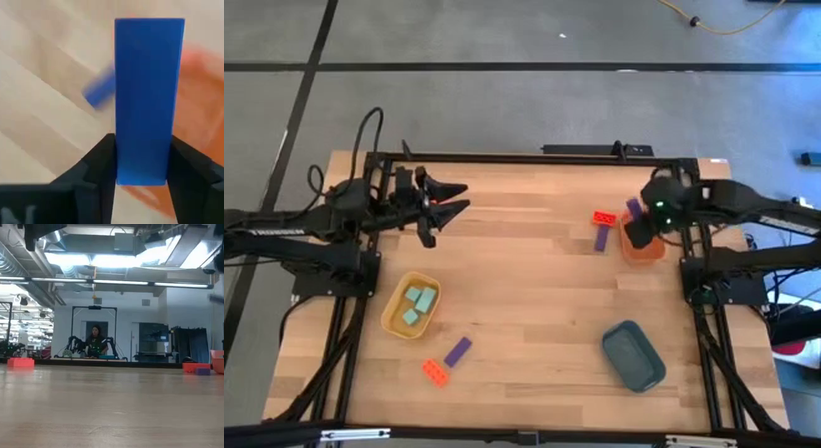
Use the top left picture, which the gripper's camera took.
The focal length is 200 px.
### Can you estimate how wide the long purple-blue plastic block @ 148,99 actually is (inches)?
roughly 0.9 inches

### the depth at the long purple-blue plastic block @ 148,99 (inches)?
roughly 3.2 inches

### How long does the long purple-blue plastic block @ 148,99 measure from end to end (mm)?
roughly 72 millimeters

